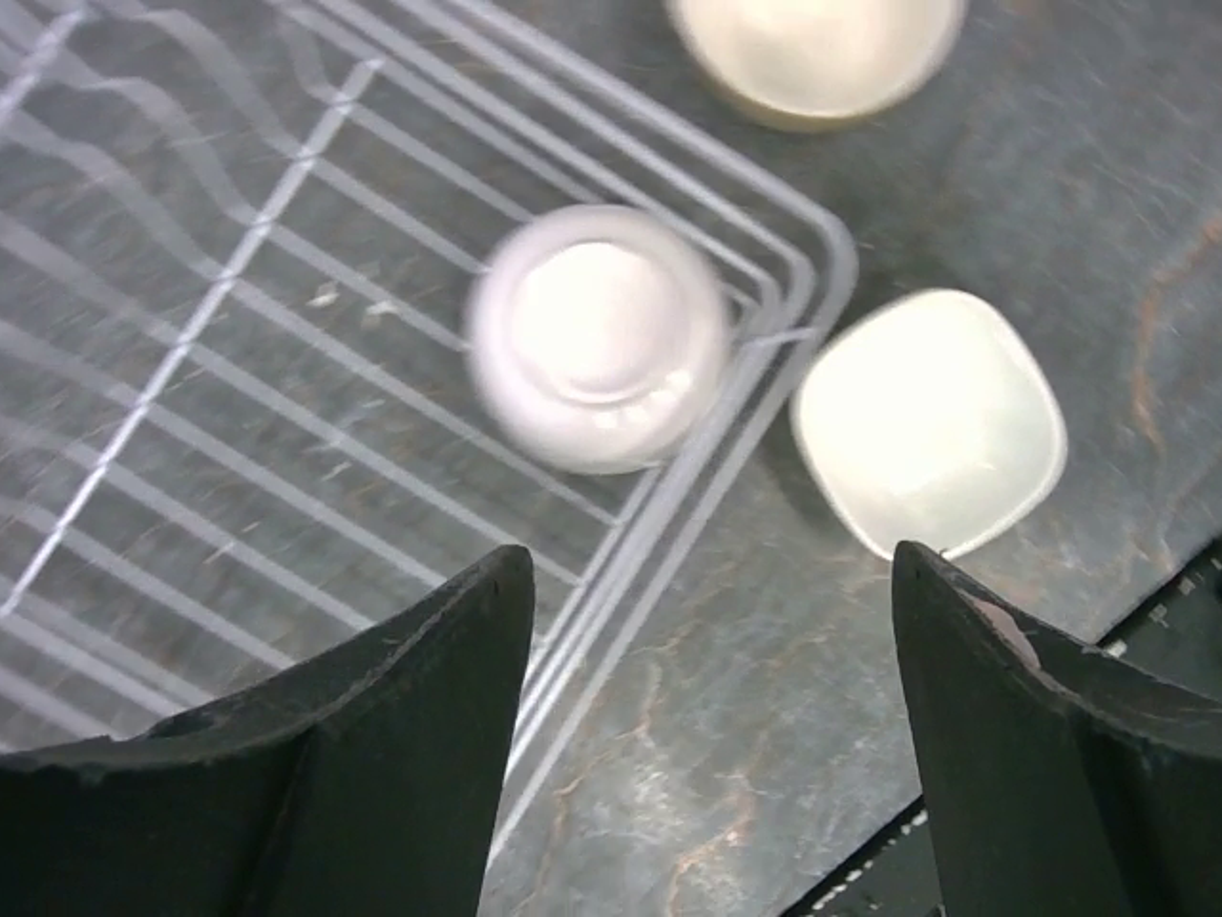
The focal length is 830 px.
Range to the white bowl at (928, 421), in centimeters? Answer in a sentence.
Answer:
The z-distance from the camera to the white bowl at (928, 421) is 34.9 cm.
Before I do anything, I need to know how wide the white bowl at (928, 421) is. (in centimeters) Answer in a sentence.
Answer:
To fit around the white bowl at (928, 421), the fingers should spread 10.3 cm.
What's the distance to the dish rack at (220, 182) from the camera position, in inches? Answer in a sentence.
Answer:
In this image, the depth of the dish rack at (220, 182) is roughly 14.1 in.
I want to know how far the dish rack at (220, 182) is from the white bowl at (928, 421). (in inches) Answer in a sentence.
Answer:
Taking depth into account, the dish rack at (220, 182) and the white bowl at (928, 421) are 12.8 in apart.
